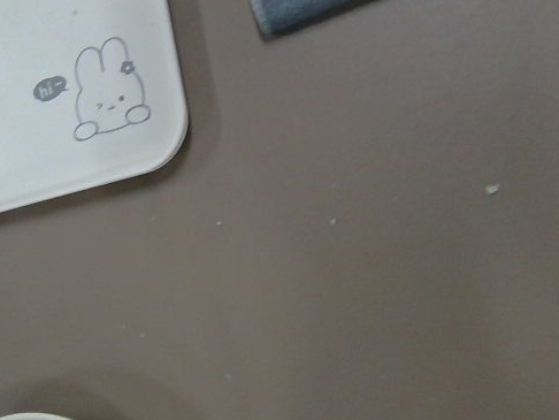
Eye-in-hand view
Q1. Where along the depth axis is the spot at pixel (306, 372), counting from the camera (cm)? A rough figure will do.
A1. Around 31 cm

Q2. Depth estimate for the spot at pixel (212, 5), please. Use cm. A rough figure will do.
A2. Around 34 cm

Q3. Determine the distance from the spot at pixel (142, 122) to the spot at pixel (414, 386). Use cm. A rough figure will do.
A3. Around 23 cm

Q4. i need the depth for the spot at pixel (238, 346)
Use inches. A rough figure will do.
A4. Around 13 in

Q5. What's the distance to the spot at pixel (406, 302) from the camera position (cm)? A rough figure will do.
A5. Around 30 cm

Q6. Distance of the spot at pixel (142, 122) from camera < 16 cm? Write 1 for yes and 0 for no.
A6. 0

